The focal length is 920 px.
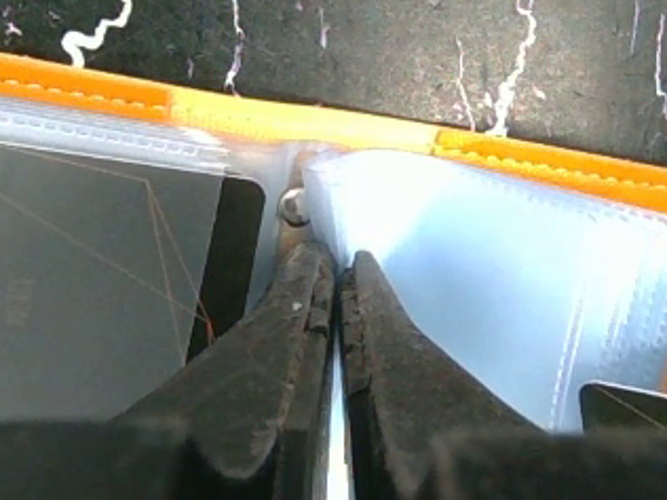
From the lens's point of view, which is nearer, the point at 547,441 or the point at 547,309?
the point at 547,441

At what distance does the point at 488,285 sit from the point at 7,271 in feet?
0.259

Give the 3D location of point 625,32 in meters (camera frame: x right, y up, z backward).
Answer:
(0.048, 0.035, -0.145)

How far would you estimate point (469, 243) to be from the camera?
0.153m

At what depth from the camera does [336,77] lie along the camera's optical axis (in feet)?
0.465

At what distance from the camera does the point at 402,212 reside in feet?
0.491

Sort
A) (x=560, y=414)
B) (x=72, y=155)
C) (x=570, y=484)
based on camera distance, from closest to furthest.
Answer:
1. (x=570, y=484)
2. (x=72, y=155)
3. (x=560, y=414)

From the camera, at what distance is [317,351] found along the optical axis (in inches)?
4.24

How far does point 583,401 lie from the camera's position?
0.166m

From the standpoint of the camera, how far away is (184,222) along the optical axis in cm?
14.7

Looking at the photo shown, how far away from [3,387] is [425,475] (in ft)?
0.427

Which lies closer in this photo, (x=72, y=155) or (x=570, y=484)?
(x=570, y=484)

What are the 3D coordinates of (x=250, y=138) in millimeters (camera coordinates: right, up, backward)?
(-13, 18, -143)

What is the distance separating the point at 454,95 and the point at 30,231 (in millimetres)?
71

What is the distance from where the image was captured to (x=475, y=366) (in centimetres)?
16.2

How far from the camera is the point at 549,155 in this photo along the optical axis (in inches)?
5.91

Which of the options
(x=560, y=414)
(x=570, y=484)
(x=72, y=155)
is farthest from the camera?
(x=560, y=414)

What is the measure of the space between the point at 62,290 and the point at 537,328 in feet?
0.264

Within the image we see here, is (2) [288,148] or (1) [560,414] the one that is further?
(1) [560,414]

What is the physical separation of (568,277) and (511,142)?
0.088 feet

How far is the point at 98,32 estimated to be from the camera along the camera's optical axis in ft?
0.441

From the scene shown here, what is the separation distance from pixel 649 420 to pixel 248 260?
7.3 cm

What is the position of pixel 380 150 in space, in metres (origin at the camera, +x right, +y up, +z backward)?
(0.008, 0.016, -0.146)
